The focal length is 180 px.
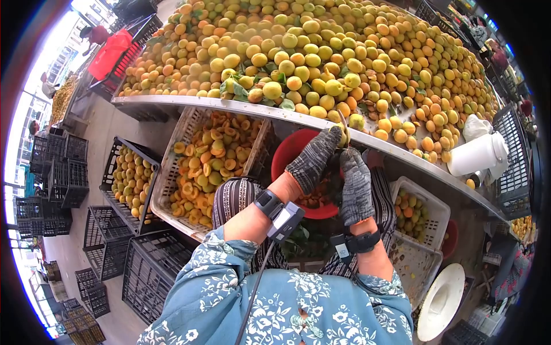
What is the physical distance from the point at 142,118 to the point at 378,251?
4.405ft

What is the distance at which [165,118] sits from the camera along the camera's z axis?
861 millimetres

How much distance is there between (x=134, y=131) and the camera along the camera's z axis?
35.58 inches

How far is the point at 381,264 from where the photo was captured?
0.856 feet

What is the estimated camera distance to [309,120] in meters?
0.370

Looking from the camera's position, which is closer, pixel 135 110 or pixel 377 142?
pixel 377 142

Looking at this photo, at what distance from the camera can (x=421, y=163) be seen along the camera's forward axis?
33.4 cm

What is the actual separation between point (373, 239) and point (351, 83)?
14.48 inches

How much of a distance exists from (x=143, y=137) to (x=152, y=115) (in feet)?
0.572

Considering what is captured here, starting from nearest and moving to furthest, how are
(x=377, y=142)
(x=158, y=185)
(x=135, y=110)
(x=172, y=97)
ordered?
(x=377, y=142) → (x=172, y=97) → (x=158, y=185) → (x=135, y=110)

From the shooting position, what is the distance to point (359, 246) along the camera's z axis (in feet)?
0.916

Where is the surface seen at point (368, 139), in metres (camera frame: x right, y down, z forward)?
(0.216, -0.100, 0.356)

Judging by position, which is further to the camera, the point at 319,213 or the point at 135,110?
the point at 135,110

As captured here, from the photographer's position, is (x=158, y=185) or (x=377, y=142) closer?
(x=377, y=142)

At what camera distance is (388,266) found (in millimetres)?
261

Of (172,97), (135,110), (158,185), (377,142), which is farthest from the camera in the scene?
(135,110)

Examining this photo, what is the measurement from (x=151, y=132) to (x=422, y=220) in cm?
155.4

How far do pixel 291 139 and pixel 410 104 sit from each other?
418 millimetres

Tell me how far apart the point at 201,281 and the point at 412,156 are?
515mm

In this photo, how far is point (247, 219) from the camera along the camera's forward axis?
29.8 cm

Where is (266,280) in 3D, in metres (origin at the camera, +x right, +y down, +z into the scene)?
(-0.013, 0.168, 0.272)

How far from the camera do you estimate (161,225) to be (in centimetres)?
84.6

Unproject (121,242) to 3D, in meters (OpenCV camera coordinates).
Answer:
(-0.950, 0.370, 0.739)
